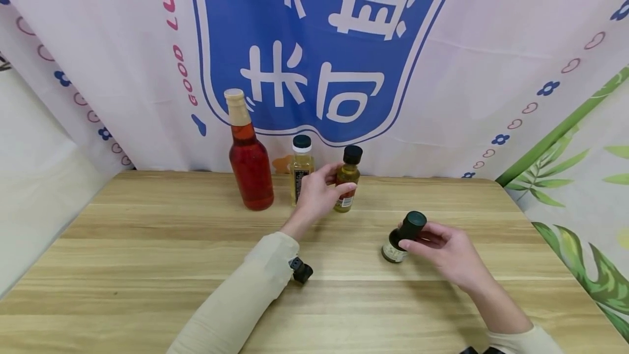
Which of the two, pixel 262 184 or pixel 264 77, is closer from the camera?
pixel 264 77

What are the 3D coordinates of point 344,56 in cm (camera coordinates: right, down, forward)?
(3.5, -21.0, 36.8)

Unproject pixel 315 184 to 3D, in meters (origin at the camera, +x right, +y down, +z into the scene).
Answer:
(-0.012, 0.014, 0.414)

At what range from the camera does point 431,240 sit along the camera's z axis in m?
0.422

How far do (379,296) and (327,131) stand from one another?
1.190ft

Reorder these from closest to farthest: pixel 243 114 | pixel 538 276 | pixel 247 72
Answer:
pixel 243 114, pixel 247 72, pixel 538 276

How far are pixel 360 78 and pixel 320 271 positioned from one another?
39.3 centimetres

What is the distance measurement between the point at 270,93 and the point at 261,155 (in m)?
0.128

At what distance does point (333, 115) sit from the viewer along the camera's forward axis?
46.0 cm

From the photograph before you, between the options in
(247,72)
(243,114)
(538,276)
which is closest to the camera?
(243,114)

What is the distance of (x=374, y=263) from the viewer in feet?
1.507

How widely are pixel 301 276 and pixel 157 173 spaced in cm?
48.9

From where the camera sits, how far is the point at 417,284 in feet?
1.419

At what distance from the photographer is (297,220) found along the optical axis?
388 mm

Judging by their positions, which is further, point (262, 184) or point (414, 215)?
point (262, 184)

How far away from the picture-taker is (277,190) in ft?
1.935

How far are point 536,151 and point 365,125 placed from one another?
45.7 centimetres

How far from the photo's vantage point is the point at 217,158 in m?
0.580

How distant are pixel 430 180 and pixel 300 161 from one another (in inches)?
15.47

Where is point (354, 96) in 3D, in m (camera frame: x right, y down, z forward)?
(0.060, -0.167, 0.437)

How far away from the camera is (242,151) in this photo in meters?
0.415

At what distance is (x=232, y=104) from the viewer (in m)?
0.347

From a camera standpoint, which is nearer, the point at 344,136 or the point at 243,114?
the point at 243,114
